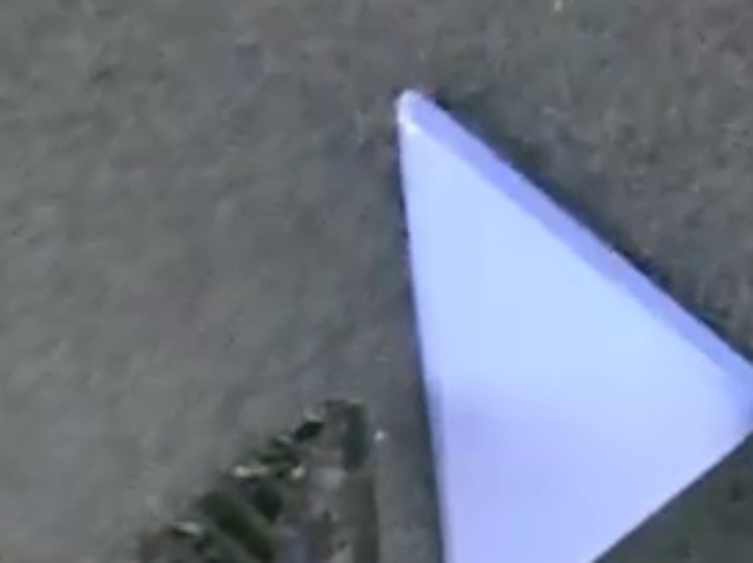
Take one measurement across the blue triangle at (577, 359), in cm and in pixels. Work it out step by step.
Actual size ≈ 3.1 cm
Opposite edges: (422, 378), (726, 342)
Size in pixels = √((726 - 422)² + (378 - 342)²) = 306 px
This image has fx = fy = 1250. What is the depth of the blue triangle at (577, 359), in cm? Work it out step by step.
Depth = focal length · actual size / size in pixels = 1250 · 3.1 / 306 = 12.7 cm
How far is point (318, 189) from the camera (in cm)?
12.2
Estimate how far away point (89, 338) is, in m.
0.132
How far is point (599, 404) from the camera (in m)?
0.129
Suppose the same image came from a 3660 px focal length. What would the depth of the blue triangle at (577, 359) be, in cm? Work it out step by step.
Depth = focal length · actual size / size in pixels = 3660 · 3.1 / 306 = 37.1 cm
